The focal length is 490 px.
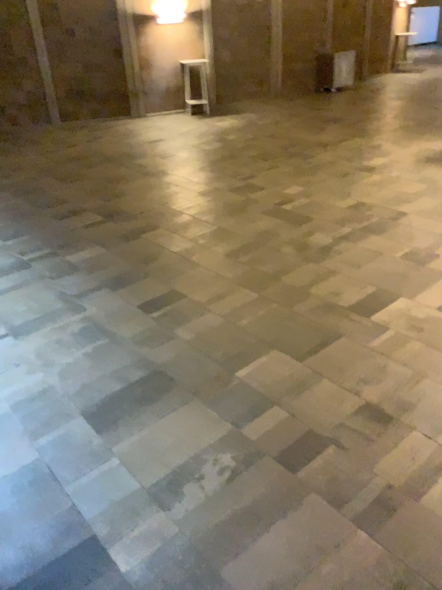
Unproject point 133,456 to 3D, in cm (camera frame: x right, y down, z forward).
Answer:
(-46, 90, 261)

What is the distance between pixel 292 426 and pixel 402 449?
586mm

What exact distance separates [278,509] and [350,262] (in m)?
2.69

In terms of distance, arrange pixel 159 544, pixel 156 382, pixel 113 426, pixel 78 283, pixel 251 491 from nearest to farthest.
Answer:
pixel 159 544 < pixel 251 491 < pixel 113 426 < pixel 156 382 < pixel 78 283

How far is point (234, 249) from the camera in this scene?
4859mm

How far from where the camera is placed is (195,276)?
14.4 ft

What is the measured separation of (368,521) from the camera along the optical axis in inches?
86.4

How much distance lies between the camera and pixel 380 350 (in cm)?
330

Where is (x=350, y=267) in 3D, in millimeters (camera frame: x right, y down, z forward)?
(1171, -191, 4383)

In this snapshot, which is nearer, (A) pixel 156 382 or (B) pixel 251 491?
(B) pixel 251 491

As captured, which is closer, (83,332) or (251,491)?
(251,491)

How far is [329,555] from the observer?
2.06 m

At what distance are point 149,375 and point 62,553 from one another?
1.24m

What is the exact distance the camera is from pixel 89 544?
2180 millimetres

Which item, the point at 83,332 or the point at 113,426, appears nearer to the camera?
the point at 113,426

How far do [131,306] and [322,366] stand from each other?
1.65 m

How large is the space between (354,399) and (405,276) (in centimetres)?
168

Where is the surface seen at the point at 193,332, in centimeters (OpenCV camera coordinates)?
(-20, 32, 362)

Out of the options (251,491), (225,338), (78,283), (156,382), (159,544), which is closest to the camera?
(159,544)

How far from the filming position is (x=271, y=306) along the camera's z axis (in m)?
3.88

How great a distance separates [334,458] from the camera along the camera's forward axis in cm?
252

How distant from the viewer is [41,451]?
2.67m

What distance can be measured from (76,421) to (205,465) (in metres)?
0.85
